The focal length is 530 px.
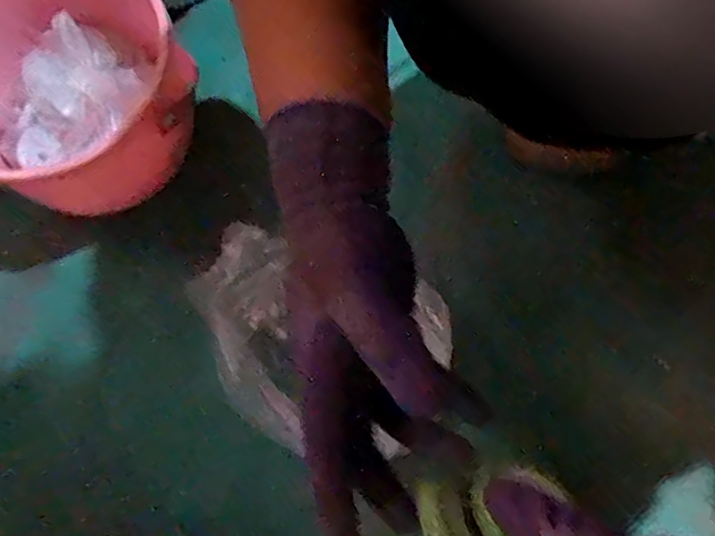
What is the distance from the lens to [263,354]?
0.49m

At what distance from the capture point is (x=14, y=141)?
530 millimetres

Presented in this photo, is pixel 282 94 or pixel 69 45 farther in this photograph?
pixel 69 45

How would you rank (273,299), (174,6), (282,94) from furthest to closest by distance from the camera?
(174,6) → (273,299) → (282,94)

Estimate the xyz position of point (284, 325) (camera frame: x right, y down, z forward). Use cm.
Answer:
(-6.8, 5.3, 49.0)

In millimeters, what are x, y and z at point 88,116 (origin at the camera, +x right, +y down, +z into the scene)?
(-260, -146, 509)

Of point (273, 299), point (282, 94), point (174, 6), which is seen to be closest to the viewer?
point (282, 94)

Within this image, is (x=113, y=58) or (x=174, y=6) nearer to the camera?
(x=113, y=58)

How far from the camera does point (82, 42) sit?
0.50 metres

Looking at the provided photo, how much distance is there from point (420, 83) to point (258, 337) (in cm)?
26.0

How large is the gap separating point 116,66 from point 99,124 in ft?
0.24

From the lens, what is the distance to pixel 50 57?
1.666 feet

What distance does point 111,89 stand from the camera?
1.720ft

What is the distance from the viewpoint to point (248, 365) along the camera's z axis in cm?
48.5

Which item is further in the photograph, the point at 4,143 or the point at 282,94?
the point at 4,143

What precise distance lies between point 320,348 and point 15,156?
37.5 cm

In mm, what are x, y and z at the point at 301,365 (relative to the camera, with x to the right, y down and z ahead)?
(-53, 92, 500)

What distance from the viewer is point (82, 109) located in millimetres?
508

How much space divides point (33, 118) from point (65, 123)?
28 millimetres

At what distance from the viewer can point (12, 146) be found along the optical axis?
53.4cm

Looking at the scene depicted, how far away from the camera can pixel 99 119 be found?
0.51 meters

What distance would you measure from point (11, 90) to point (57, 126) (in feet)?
0.40

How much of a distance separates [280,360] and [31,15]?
1.752 ft
